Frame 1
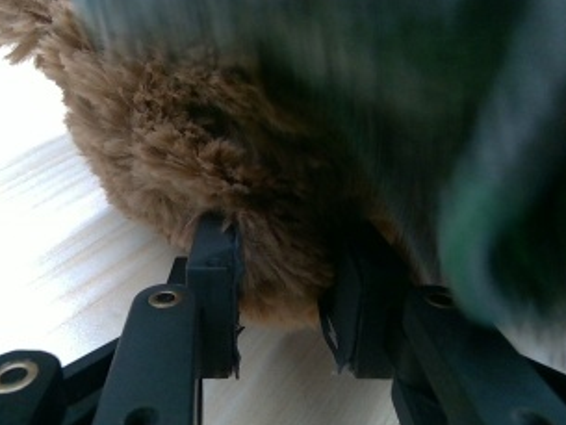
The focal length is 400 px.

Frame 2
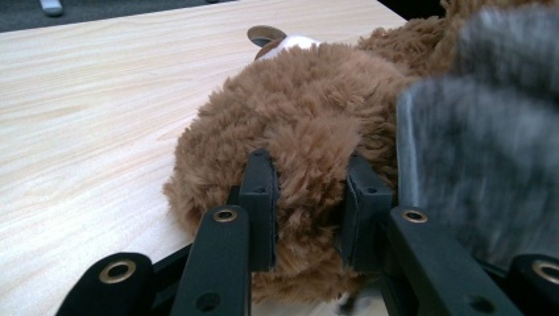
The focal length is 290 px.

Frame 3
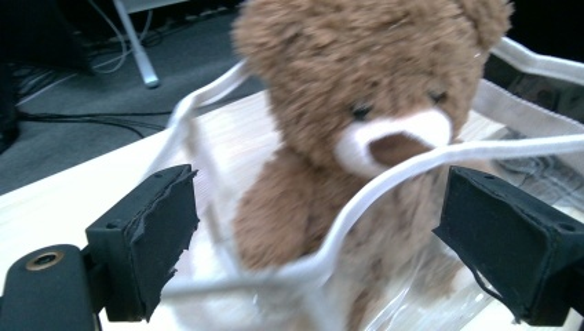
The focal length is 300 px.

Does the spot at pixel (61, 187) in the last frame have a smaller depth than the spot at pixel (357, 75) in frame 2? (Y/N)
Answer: N
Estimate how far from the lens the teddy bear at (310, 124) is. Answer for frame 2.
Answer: Roughly 9.9 cm
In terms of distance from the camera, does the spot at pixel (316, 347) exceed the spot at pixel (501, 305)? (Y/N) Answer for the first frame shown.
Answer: Y
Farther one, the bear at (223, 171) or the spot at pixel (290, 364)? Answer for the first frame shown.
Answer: The spot at pixel (290, 364)
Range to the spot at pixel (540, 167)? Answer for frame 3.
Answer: Roughly 36.3 cm
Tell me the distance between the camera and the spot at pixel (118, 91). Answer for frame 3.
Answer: Roughly 161.1 cm
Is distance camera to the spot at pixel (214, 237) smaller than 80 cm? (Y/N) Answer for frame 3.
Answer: Y
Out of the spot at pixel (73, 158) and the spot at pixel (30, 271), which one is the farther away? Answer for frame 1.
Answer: The spot at pixel (73, 158)
